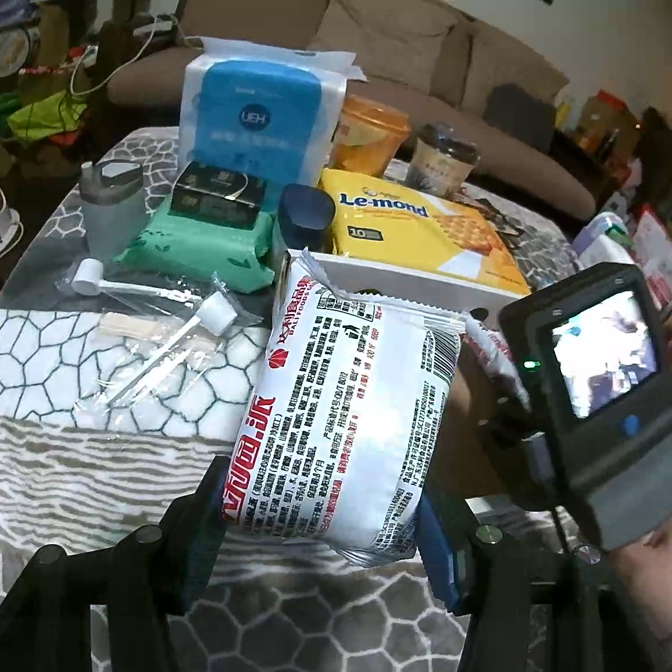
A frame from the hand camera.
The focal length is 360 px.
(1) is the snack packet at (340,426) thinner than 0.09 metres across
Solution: yes
